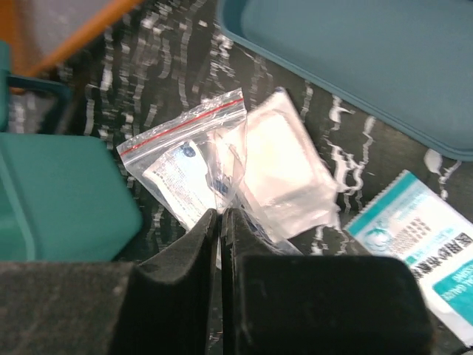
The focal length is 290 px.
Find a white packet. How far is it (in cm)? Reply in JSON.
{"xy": [288, 186], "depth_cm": 22.8}
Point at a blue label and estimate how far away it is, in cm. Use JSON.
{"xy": [454, 288], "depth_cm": 18.0}
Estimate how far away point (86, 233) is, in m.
0.292
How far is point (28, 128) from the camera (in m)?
0.527
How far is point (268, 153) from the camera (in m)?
0.236
